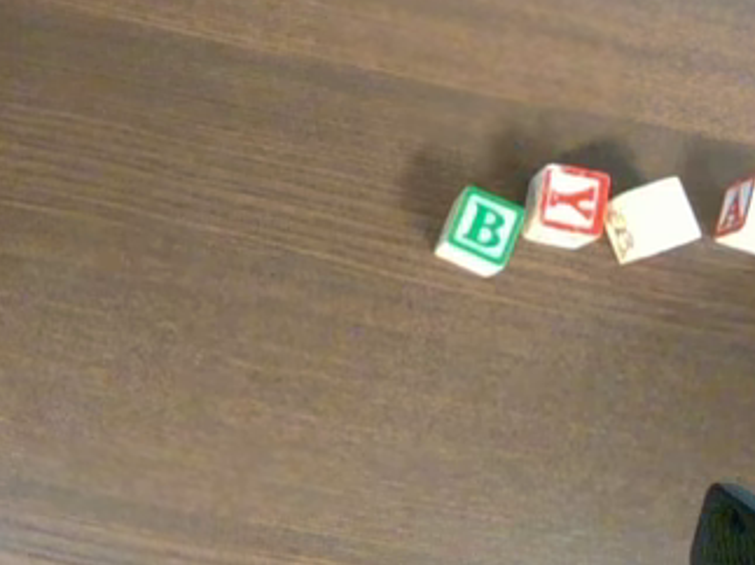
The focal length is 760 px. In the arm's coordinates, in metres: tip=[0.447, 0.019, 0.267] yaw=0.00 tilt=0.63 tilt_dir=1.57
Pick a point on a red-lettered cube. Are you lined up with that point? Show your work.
Red-lettered cube: at (564, 201)
Going straight down, the gripper lands at: (322, 432)
Gap right in the picture ≈ 0.110 m
Gap up in the picture ≈ 0.107 m
Picture right, in the arm's axes = (cos(yaw), sin(yaw)) = (cos(0.00), sin(0.00)) = (1.000, 0.000)
Picture up, in the arm's axes = (-sin(yaw), cos(yaw)) = (0.000, 1.000)
Move = gap right * picture right + gap up * picture up = 0.110 * (1.000, 0.000) + 0.107 * (0.000, 1.000) = (0.110, 0.107) m
New position = tip + move = (0.447, 0.019) + (0.110, 0.107) = (0.557, 0.126) m
Distance to move = sqrt(0.110^2 + 0.107^2) = 0.153 m
Lined up (within 0.02 m)? 0.153 >= 0.02, so no
